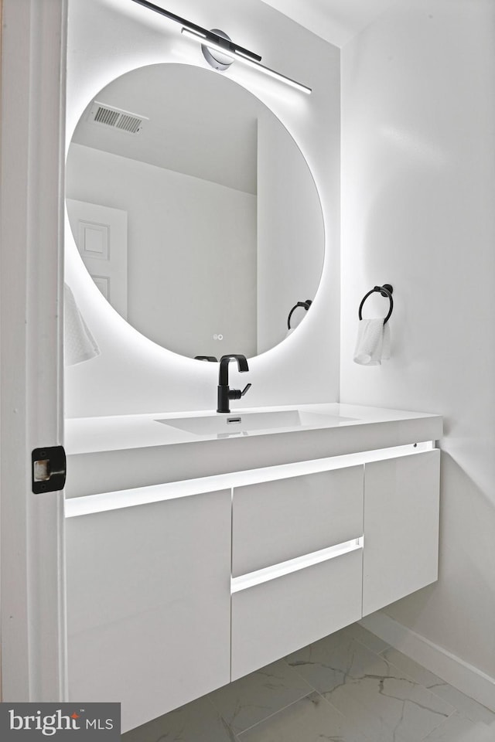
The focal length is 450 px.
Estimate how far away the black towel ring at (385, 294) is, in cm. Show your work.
Endpoints: (383, 284), (383, 325)
Physical size: about 16.1 cm
Size in pixels = 325 - 284 = 41 px
Distance from the camera = focal length * physical size / size in pixels = 450 * 16.1 / 41 = 176.7 cm
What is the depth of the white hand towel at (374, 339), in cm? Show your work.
Endpoints: (371, 319), (371, 366)
Physical size: about 18.1 cm
Size in pixels = 366 - 319 = 47 px
Distance from the camera = focal length * physical size / size in pixels = 450 * 18.1 / 47 = 173.3 cm
